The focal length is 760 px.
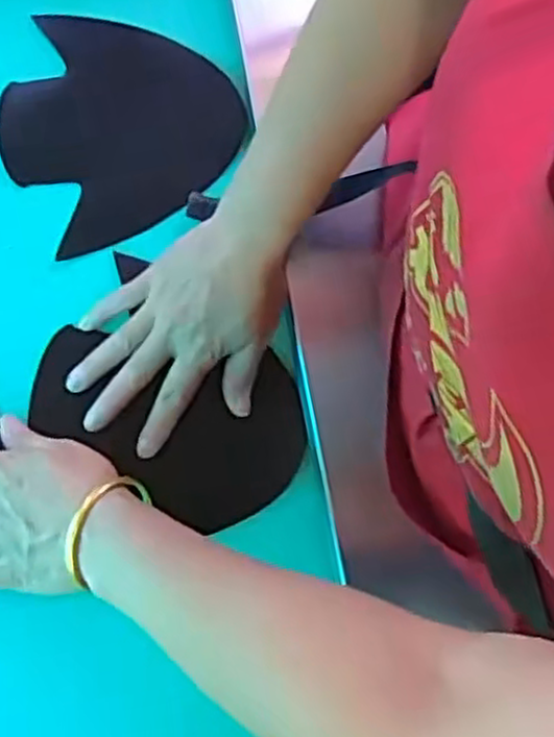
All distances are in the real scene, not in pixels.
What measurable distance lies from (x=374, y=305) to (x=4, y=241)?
0.29m

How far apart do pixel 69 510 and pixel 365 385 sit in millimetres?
267

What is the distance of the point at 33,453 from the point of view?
1.552 ft

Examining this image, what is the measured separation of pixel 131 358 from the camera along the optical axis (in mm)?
508

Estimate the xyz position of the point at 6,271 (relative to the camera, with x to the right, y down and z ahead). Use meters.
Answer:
(-0.196, -0.071, 0.525)

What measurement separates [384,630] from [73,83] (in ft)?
1.43

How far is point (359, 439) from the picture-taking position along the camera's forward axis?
624mm

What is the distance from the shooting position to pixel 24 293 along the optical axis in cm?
52.3

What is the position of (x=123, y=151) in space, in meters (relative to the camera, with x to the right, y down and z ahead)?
(-0.121, -0.171, 0.566)

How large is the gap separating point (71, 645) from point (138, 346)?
0.18 metres

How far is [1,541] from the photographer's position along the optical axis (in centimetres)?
46.6

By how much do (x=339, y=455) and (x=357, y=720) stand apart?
0.33 meters

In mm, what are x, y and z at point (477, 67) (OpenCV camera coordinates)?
(64, -98, 240)

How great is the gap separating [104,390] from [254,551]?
14.2 cm

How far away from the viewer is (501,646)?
12.35 inches

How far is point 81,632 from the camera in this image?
0.48 m

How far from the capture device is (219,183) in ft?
1.80

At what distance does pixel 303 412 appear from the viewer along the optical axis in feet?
1.74
